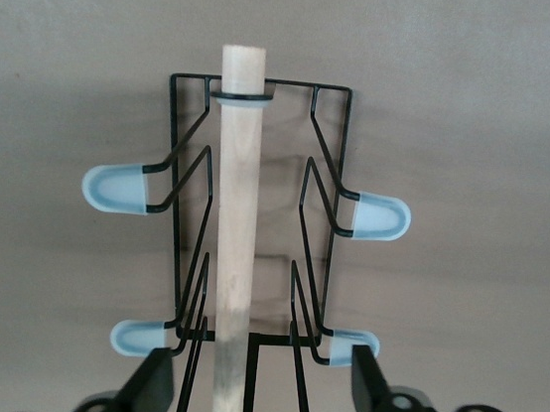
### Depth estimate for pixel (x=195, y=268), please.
Roughly 13.1 inches.

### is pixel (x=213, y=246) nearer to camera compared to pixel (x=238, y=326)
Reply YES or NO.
NO.

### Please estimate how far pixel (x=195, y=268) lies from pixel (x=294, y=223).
Roughly 3.7 inches.

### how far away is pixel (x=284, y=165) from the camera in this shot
Roughly 11.9 inches.

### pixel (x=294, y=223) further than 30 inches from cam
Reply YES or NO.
NO.

